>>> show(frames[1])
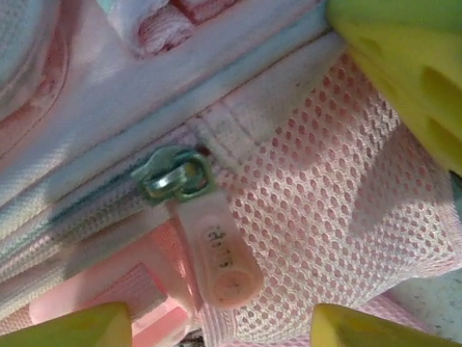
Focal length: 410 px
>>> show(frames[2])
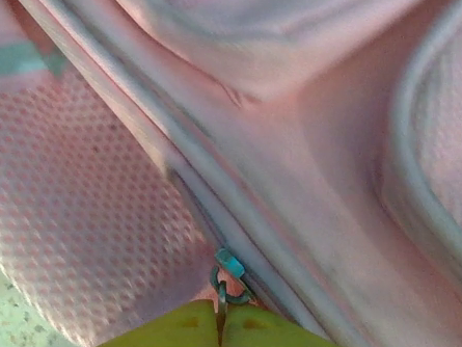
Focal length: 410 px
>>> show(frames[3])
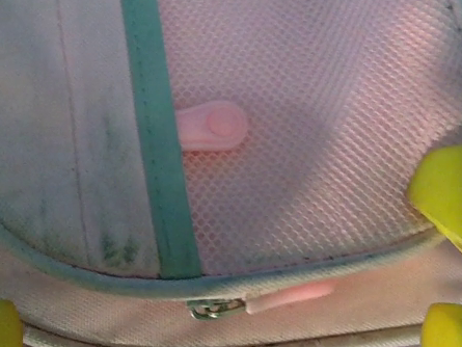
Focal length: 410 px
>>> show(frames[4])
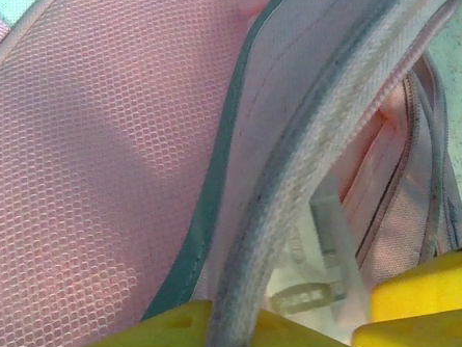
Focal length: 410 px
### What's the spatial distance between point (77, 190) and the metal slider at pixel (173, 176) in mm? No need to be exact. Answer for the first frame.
About 23 mm

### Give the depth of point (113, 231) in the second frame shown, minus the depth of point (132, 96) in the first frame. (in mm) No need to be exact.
20 mm

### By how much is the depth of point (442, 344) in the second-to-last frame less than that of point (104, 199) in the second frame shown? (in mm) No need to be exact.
22 mm

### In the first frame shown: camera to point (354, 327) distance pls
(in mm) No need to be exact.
About 77 mm

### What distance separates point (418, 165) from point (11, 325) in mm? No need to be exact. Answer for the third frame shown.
About 111 mm

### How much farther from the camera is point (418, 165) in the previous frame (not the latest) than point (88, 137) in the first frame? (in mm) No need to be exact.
27 mm

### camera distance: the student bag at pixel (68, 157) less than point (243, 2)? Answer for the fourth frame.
Yes

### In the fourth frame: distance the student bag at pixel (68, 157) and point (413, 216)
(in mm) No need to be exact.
About 137 mm

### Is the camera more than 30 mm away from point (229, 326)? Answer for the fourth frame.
Yes

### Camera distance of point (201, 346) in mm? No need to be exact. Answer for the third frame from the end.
About 69 mm

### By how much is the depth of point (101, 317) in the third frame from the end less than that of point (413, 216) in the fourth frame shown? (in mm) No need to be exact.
73 mm

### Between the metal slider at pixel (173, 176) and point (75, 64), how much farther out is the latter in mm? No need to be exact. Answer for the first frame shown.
About 21 mm

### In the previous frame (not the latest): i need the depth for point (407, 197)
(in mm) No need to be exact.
About 112 mm

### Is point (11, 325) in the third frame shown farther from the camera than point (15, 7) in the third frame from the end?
No

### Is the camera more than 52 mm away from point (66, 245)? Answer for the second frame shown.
Yes

